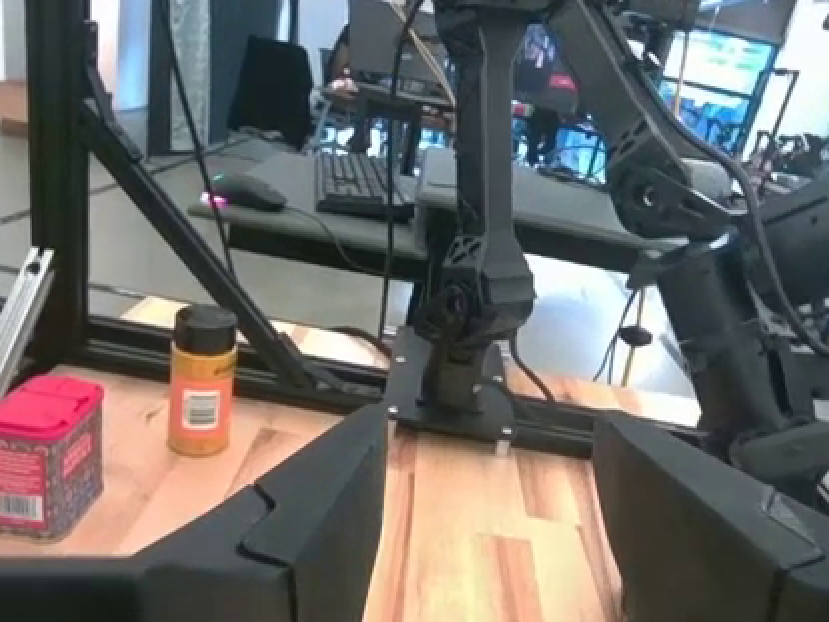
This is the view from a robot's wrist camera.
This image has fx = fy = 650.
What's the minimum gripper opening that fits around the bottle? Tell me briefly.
The bottle: about 4.6cm.
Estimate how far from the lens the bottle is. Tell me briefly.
Depth: 48.4cm.
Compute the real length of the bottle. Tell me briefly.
About 11.6cm.
